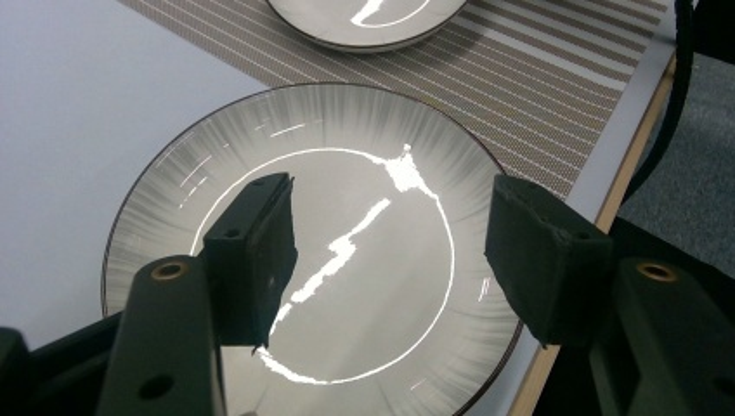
Query: What's the range from the camera to the point at (x=709, y=73)? I need it in centimeters. Format: JSON
Result: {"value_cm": 133.7}
Query: Quick sanity check: the point at (x=368, y=127) more than 10 cm out from the camera? Format: JSON
Result: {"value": true}
Query: Taking depth into account, what's the distance between the point at (x=435, y=127) and the point at (x=709, y=73)? I need it in centimeters. Format: JSON
Result: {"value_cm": 170.0}
